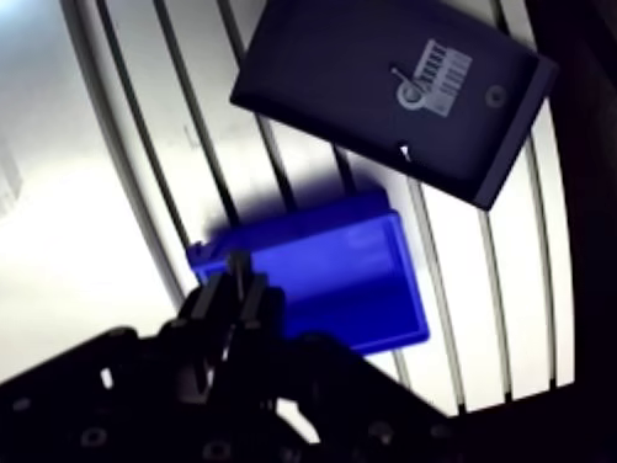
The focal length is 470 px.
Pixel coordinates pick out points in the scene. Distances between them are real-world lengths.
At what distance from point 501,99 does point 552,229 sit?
0.403 ft

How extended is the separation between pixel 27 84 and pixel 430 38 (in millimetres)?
341

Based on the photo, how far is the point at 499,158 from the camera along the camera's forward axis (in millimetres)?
324

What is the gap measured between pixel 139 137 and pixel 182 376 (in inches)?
12.05

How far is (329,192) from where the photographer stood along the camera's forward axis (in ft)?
1.234

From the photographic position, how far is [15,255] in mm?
415

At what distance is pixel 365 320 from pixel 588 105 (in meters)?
1.209

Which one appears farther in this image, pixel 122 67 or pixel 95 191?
pixel 95 191

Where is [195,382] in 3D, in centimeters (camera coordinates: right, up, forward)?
(-3.1, -4.1, 12.1)

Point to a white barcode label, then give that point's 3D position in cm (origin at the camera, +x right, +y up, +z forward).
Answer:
(447,76), at (10.3, 11.6, 32.8)

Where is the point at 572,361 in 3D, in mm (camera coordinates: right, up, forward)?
(265, -130, 409)

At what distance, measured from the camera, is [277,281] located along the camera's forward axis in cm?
40.5

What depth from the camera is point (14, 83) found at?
0.352 meters

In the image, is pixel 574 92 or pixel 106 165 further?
pixel 574 92

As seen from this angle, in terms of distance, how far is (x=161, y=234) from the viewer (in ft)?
1.328

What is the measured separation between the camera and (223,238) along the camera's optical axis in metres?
0.380

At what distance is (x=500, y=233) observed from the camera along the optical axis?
0.372 metres

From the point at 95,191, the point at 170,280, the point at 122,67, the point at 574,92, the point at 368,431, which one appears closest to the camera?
the point at 368,431
